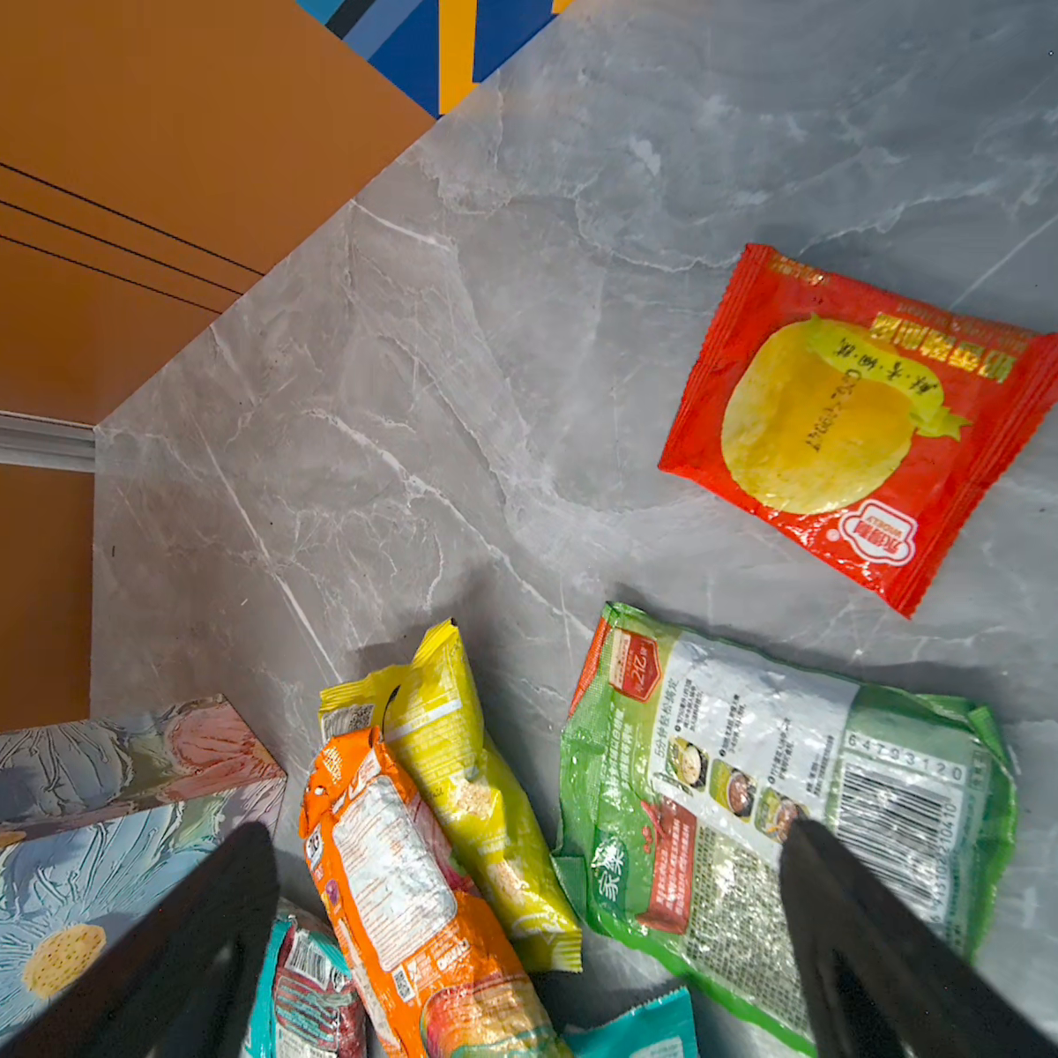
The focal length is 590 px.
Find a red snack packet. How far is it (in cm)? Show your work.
Pixel: (866, 406)
Endpoints: (719, 309), (997, 477)
Size in pixels = sqrt((997 - 719)^2 + (477 - 309)^2) = 325 px
Actual size ≈ 10.5 cm
Distance = focal length * actual size / size in pixels = 590 * 10.5 / 325 = 19.1 cm
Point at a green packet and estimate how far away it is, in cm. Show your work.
Pixel: (718, 743)
Endpoints: (728, 1007), (821, 672)
Size in pixels = sqrt((821 - 728)^2 + (1007 - 672)^2) = 348 px
Actual size ≈ 11.9 cm
Distance = focal length * actual size / size in pixels = 590 * 11.9 / 348 = 20.2 cm
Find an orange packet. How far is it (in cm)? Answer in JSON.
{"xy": [436, 972], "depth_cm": 23.8}
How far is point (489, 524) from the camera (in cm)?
30.6
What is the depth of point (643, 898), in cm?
23.5
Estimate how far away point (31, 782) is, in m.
0.339
